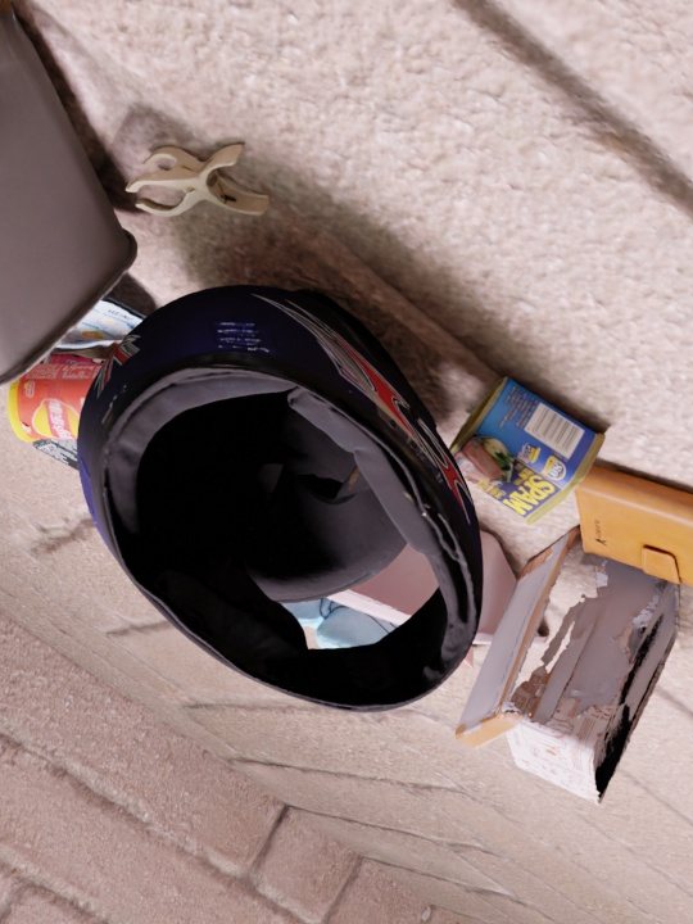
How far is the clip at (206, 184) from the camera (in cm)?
79.9
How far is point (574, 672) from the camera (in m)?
0.896
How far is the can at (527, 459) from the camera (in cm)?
84.9
